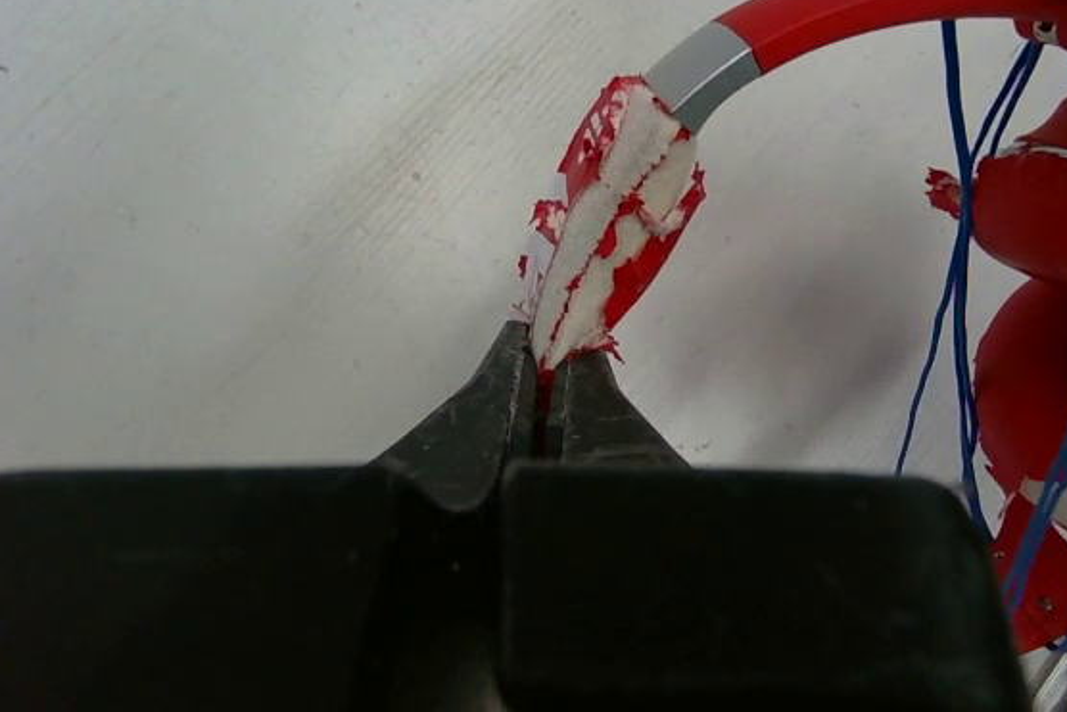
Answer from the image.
Could you tell me the width of the torn red-and-white padding, in inches? -> I'd say 0.8 inches.
In the real world, how long is the torn red-and-white padding, in inches? -> Around 1.7 inches, longest side.
